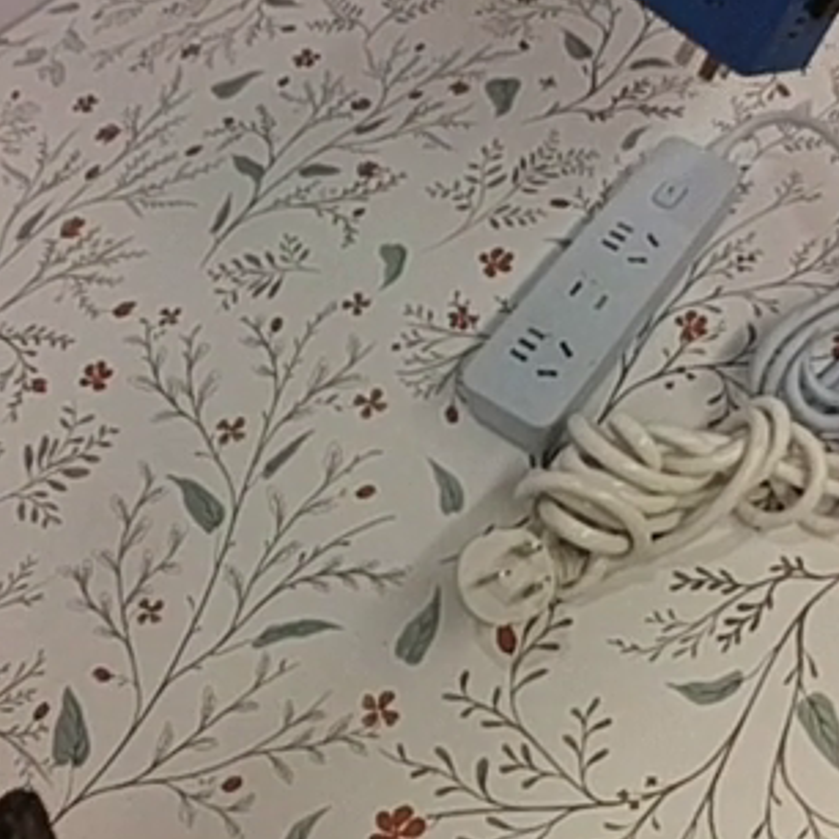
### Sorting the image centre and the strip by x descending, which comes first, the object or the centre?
the object

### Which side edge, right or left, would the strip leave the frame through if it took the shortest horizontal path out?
right

